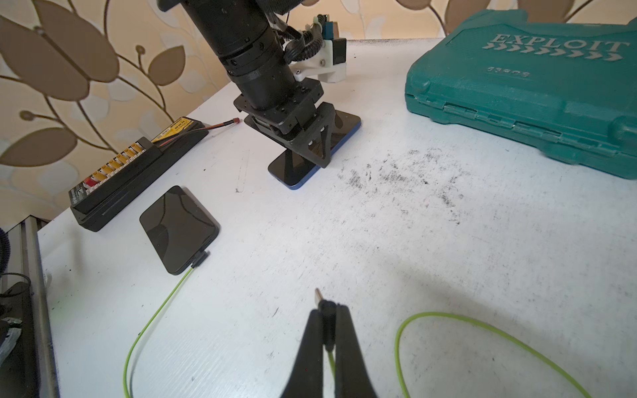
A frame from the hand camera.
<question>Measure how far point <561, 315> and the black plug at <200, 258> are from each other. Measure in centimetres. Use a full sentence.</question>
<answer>In the real scene, point <561, 315> and the black plug at <200, 258> are separated by 33.4 centimeters, point to point.</answer>
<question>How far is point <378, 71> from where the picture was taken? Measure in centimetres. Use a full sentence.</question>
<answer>In camera coordinates, point <378, 71> has a depth of 42.5 centimeters.</answer>
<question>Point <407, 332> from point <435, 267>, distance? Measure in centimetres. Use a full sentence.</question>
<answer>A straight line from point <407, 332> to point <435, 267> would be 5.7 centimeters long.</answer>
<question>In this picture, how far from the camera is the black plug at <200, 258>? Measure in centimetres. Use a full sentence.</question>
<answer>The scene depth at the black plug at <200, 258> is 26.7 centimeters.</answer>
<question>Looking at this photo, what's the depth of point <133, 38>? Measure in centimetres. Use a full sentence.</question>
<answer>From the lens, point <133, 38> is about 48.1 centimeters away.</answer>
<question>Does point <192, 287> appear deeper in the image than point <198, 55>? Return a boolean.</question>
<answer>false</answer>
